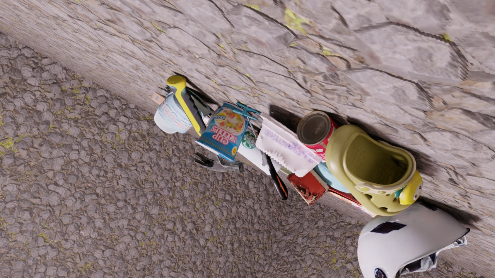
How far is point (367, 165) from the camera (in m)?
0.447
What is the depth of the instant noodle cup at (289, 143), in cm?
66.3
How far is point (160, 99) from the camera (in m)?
1.051
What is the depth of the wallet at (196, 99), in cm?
98.3
